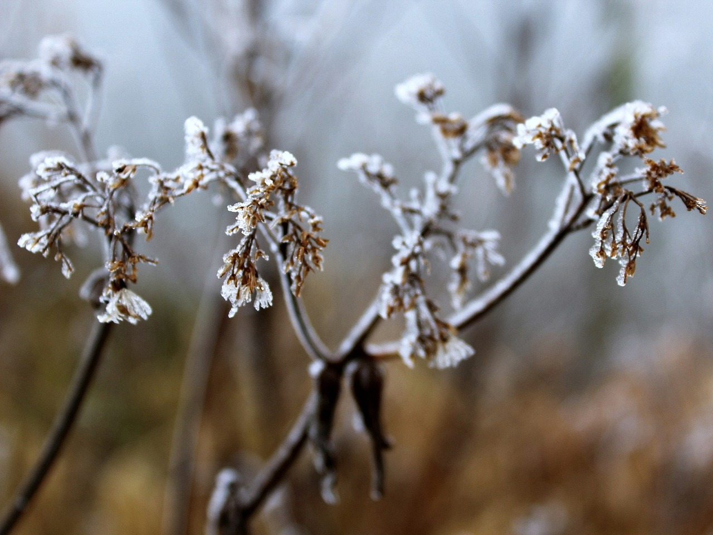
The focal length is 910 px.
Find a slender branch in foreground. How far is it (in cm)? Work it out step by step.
Location: (507, 281)
Edges: (374, 356), (590, 200)
Span in pixels = sqrt((590 - 374)^2 + (356 - 200)^2) = 266 px
True span: about 5.8 cm
Distance = focal length * true span / span in pixels = 910 * 5.8 / 266 = 19.8 cm
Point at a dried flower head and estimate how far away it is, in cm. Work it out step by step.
Location: (67, 53)
Edges: (40, 43), (101, 66)
Span in pixels = sqrt((101 - 40)^2 + (66 - 43)^2) = 65 px
True span: about 1.7 cm
Distance = focal length * true span / span in pixels = 910 * 1.7 / 65 = 23.8 cm
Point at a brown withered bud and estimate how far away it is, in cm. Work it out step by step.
Location: (371, 414)
Edges: (364, 359), (381, 496)
Span in pixels = sqrt((381 - 364)^2 + (496 - 359)^2) = 138 px
True span: about 3.3 cm
Distance = focal length * true span / span in pixels = 910 * 3.3 / 138 = 21.8 cm
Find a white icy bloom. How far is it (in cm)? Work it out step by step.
Location: (629, 129)
Edges: (584, 136), (662, 122)
Span in pixels = sqrt((662 - 584)^2 + (136 - 122)^2) = 79 px
True span: about 1.6 cm
Distance = focal length * true span / span in pixels = 910 * 1.6 / 79 = 18.4 cm
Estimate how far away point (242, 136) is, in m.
0.222
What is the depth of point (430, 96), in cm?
21.5
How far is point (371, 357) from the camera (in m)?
0.217
